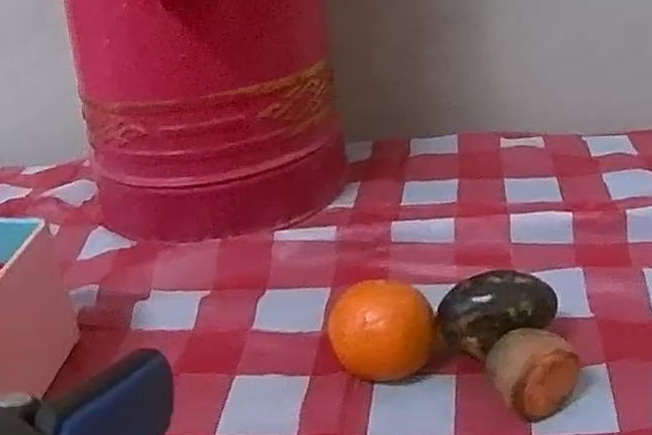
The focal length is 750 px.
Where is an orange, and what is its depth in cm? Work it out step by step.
Position in the image: (383, 323)
Edge pixels: (326, 330), (434, 330)
Size in pixels = 434 - 326 = 108 px
Physical size ≈ 4.0 cm
Distance = focal length × physical size / size in pixels = 750 × 4.0 / 108 = 27.8 cm
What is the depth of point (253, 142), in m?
0.375
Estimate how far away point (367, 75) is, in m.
0.508
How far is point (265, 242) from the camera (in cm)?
36.0
